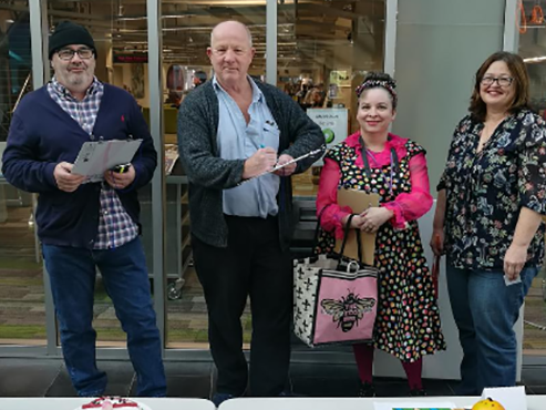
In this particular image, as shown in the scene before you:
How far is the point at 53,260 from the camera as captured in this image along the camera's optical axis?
2.45m

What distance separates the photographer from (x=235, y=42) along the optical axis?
2307mm

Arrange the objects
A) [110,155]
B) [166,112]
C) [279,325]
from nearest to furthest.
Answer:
[110,155]
[279,325]
[166,112]

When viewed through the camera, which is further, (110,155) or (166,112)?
(166,112)

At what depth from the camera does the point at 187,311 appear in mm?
3953

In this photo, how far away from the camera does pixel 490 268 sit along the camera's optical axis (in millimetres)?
2256

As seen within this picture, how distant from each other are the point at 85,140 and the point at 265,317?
3.66 feet

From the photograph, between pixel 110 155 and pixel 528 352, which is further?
pixel 528 352

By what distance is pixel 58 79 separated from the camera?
2.39 meters

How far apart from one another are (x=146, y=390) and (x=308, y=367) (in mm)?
1052

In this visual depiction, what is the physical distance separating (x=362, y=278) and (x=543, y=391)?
1.45 m

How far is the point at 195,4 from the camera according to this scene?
4.33m

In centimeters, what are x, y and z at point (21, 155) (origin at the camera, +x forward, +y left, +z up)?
(234, 104, 20)

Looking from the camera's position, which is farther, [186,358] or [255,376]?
[186,358]

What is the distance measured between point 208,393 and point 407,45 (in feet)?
7.10

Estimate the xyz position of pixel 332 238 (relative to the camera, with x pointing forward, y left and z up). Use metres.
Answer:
(2.61, -0.28, -0.16)

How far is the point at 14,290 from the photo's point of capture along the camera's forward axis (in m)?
4.17

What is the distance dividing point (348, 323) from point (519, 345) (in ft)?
3.75

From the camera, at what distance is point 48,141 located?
2320 mm

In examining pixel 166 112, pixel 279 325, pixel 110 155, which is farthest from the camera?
pixel 166 112

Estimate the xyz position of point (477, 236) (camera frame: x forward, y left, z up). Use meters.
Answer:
(2.26, -0.84, -0.13)

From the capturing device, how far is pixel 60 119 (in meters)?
2.33

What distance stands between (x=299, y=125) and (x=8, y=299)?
9.11 feet
